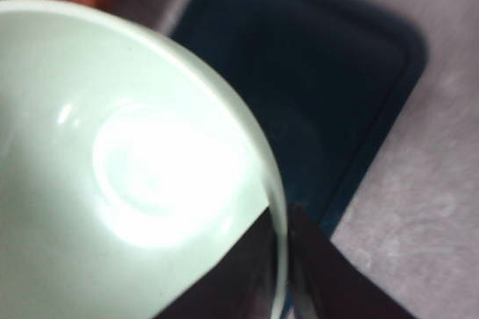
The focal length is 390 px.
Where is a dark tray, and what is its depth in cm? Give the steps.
Position in the image: (325, 67)
Opposite edges: (178, 23), (383, 138)
Size in pixels = √((383 - 178)² + (138 - 23)²) = 235 px
True size ≈ 15.4 cm
Distance from the camera = focal length × true size / size in pixels = 390 × 15.4 / 235 = 25.6 cm
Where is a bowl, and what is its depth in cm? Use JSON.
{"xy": [137, 168], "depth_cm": 15.9}
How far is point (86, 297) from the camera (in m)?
0.152
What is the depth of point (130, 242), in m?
0.163
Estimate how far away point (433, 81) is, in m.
0.247
